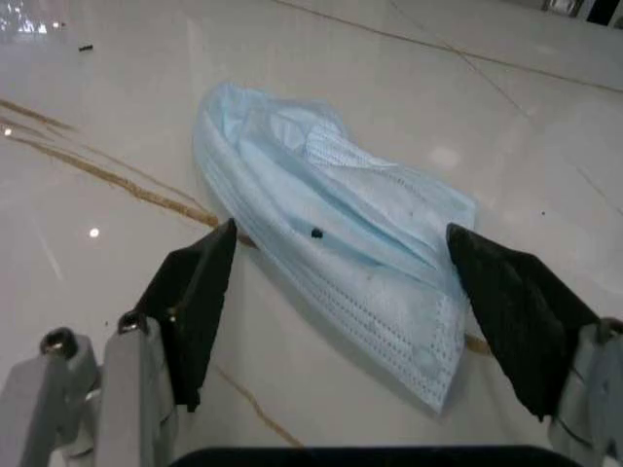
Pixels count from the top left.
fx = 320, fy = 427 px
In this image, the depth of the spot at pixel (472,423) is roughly 99 millimetres.
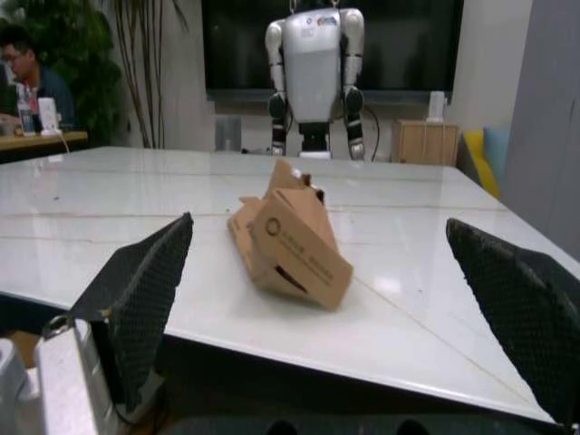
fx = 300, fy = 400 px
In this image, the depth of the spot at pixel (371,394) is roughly 212 millimetres.
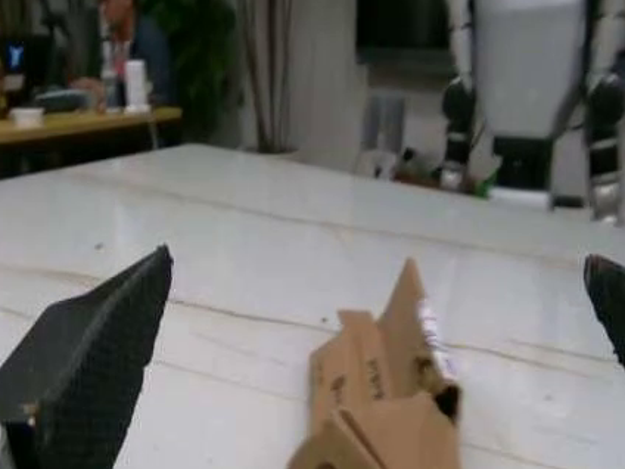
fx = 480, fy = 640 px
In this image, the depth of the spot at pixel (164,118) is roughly 2091 millimetres.
